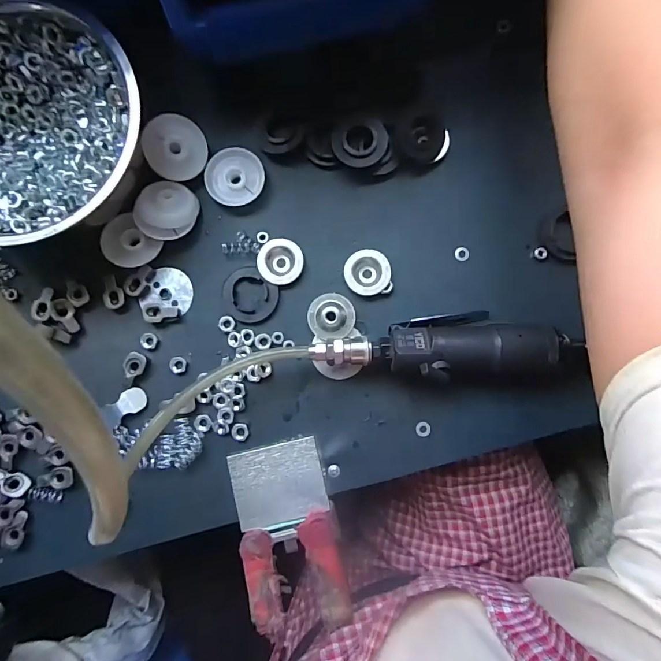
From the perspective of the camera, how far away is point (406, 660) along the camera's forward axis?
24.6 centimetres

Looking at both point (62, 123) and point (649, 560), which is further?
point (62, 123)

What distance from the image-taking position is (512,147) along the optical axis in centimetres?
35.0

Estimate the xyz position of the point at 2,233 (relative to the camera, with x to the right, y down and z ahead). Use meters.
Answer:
(-0.239, -0.071, 0.302)

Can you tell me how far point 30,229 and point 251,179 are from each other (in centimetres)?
17.0

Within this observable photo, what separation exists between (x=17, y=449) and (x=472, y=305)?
0.397 m

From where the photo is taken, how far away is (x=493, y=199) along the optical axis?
0.359 meters

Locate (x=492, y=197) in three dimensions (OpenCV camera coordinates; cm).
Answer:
(14.0, -11.5, 35.9)

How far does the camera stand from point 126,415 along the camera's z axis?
347mm

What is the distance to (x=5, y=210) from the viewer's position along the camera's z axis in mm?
305

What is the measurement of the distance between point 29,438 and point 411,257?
1.157ft

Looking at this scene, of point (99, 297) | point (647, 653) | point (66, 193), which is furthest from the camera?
point (99, 297)

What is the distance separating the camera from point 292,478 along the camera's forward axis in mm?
341

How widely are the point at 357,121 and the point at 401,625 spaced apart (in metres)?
0.371

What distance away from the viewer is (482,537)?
40.0cm

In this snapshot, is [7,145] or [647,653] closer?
[647,653]

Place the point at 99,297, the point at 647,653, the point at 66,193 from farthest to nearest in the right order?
the point at 99,297
the point at 66,193
the point at 647,653

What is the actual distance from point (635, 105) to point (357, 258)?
200 millimetres

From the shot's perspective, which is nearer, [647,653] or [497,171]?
[647,653]

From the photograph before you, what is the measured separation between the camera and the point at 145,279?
1.154ft

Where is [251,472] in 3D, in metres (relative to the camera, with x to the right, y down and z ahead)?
(-0.065, 0.117, 0.342)

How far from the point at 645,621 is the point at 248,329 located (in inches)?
11.57

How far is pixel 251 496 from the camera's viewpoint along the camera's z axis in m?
0.339
